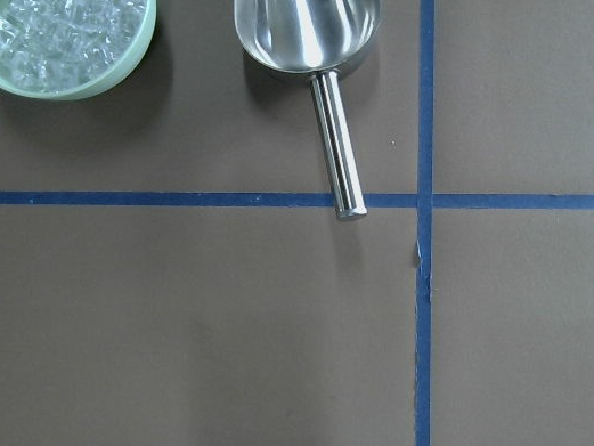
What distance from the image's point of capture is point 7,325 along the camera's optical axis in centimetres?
39.3

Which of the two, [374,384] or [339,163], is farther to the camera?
[374,384]

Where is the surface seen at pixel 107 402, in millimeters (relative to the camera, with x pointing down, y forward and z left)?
(128, 381, 135)

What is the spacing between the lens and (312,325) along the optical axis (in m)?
0.37

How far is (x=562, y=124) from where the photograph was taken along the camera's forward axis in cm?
36.0

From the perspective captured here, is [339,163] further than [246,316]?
No

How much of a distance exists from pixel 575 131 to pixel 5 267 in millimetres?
420

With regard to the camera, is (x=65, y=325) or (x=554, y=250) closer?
(x=554, y=250)

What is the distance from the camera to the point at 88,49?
0.36 meters

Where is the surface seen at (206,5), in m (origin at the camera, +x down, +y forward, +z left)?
(-0.160, 0.392, 0.066)

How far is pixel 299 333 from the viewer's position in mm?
370

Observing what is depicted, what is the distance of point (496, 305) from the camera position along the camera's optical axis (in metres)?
0.36

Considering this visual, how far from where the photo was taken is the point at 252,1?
35.9 centimetres

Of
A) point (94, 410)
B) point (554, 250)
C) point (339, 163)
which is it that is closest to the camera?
point (339, 163)

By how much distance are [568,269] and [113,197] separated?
0.33 metres

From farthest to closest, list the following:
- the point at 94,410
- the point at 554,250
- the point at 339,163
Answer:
the point at 94,410, the point at 554,250, the point at 339,163

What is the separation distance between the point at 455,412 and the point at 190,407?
0.18m

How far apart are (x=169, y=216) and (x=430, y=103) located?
203mm

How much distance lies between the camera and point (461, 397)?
13.97 inches

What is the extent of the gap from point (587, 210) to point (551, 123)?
2.55 inches

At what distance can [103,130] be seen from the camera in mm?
395

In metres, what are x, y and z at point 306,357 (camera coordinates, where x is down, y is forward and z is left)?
(0.094, 0.368, -0.006)

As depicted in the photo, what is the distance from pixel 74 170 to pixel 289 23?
189mm
